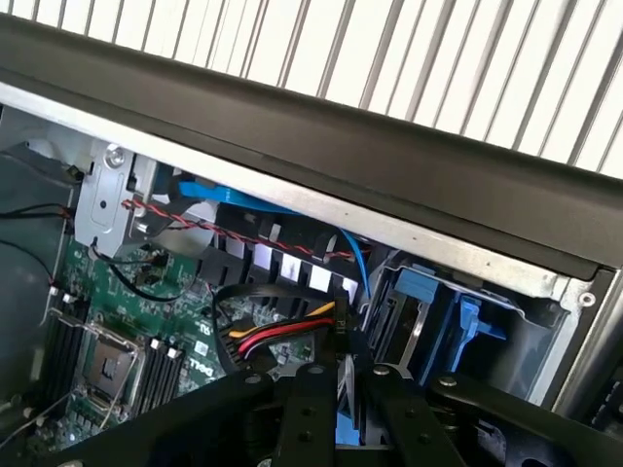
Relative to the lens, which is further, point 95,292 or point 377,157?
point 95,292

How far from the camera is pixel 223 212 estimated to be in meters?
0.252

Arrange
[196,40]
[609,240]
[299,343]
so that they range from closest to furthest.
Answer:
[609,240], [299,343], [196,40]

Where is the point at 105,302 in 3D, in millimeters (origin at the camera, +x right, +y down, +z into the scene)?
(-217, 68, 401)

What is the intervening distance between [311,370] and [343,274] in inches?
4.83

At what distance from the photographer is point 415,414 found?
83 mm

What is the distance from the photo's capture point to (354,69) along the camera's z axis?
327 mm

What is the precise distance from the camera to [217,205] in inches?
10.06

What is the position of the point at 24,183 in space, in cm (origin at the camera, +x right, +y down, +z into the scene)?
(-24.9, -4.7, 32.9)

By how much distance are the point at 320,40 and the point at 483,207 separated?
0.259 m

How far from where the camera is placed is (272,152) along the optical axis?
0.164m

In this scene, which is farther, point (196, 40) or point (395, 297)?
point (196, 40)

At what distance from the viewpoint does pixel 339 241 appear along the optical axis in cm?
22.6

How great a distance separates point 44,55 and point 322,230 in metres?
0.179

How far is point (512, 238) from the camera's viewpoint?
137 mm

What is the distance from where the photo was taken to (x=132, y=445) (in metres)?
0.073

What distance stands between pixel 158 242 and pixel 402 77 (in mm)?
274

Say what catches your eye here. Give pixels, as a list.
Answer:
- blue cable (243, 198)
- disk (345, 423)
